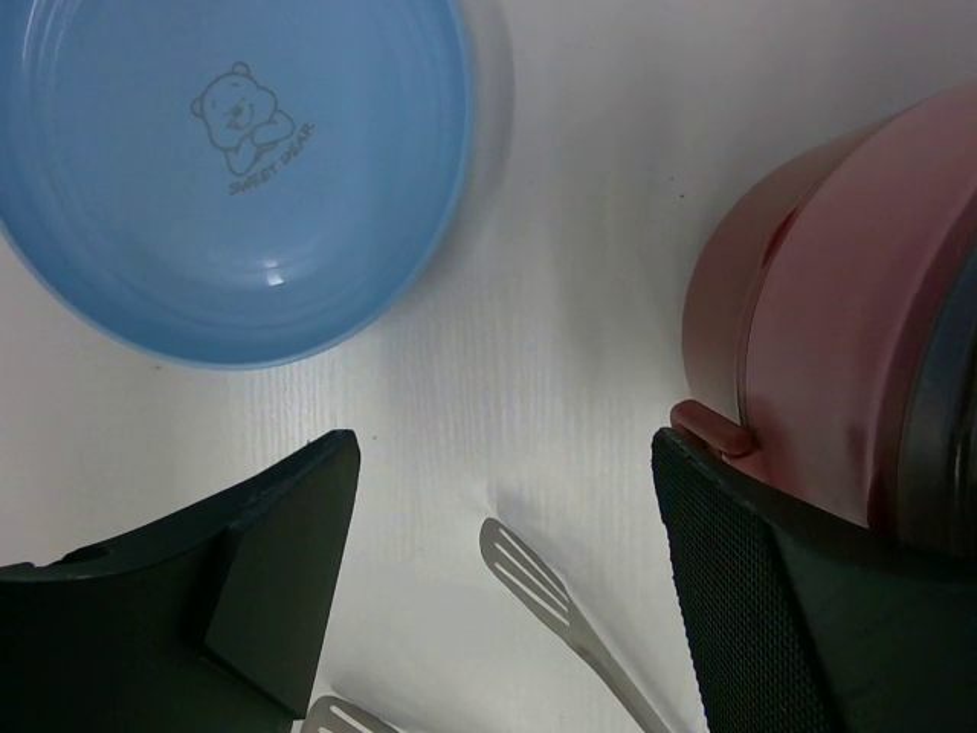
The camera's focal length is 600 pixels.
(1) The light-blue plate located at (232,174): nearer than 0.1 m to the end effector's fingertips? Write 1 for yes and 0 for no.
Solution: 0
